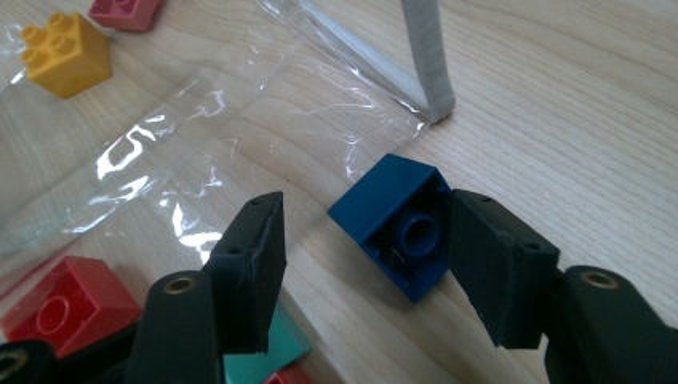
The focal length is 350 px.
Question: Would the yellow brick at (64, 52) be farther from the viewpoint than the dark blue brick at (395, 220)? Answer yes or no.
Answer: yes

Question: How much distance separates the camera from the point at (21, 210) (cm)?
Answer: 17.0

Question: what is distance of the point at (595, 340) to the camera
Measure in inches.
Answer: 2.0

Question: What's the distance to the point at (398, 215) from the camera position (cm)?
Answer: 10.4

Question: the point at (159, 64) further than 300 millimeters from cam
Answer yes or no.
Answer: no

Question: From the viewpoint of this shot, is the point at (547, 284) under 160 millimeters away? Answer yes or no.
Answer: yes

